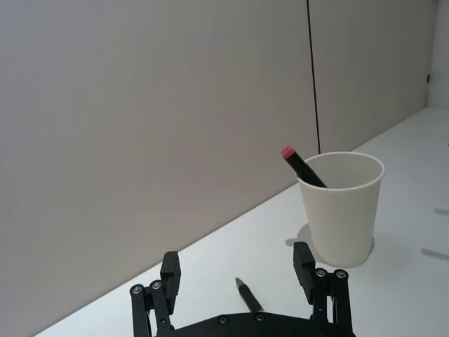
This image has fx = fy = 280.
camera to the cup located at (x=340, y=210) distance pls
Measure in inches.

about 10.6 inches

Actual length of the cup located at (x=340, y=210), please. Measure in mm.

about 130 millimetres

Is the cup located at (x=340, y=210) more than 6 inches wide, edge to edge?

no

